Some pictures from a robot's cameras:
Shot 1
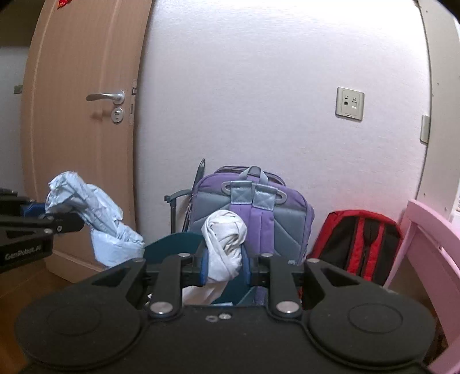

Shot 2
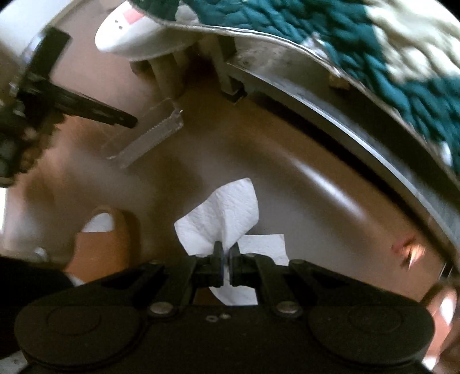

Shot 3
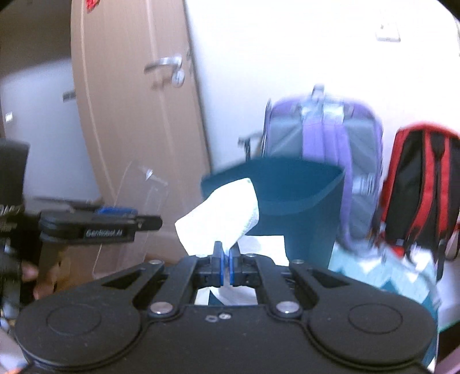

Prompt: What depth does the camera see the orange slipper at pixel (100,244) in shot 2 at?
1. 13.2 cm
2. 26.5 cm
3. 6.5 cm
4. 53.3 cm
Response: 2

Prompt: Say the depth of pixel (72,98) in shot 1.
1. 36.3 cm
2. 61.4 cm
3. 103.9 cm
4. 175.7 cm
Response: 2

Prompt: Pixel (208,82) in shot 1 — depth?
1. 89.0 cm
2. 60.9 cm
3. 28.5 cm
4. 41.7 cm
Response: 2

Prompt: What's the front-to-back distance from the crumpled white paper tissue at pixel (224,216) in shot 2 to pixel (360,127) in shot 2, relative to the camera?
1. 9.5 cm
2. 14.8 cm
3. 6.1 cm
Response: 3

